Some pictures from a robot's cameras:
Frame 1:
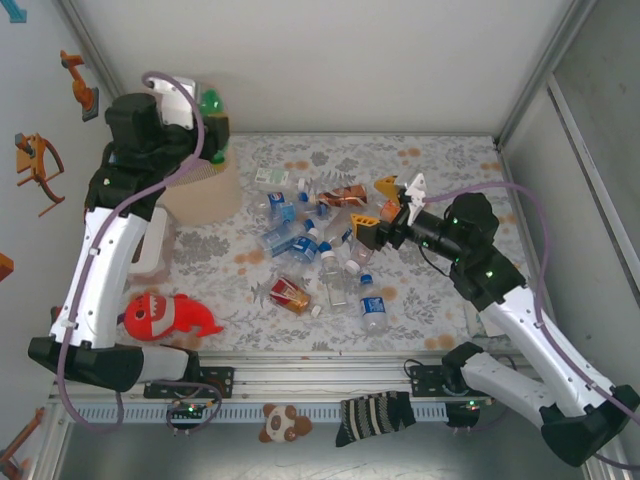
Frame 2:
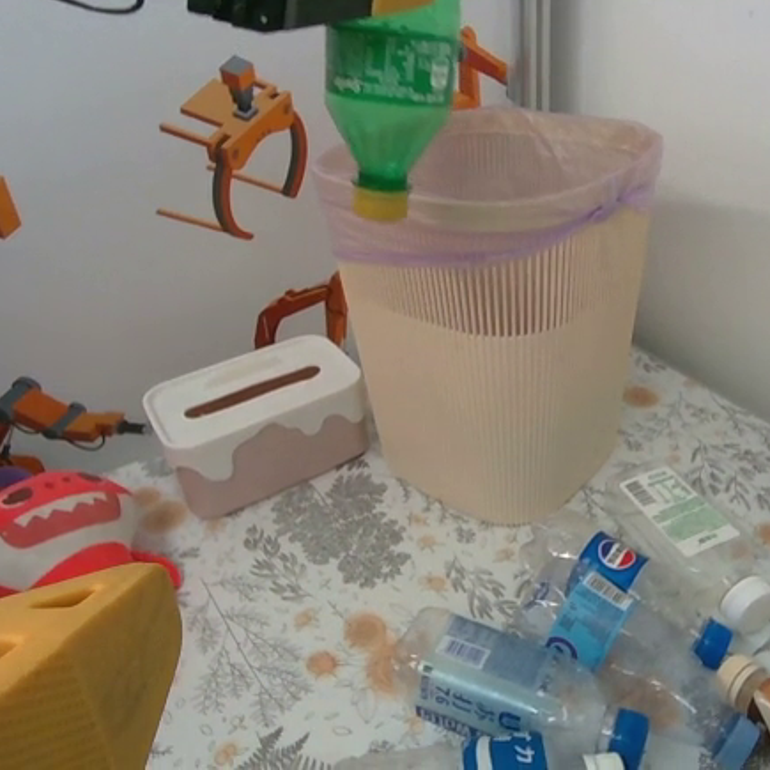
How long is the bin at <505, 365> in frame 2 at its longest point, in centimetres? around 37.1 centimetres
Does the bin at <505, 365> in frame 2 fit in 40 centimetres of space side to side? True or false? true
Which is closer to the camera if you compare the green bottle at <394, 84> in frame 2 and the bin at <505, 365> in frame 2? the green bottle
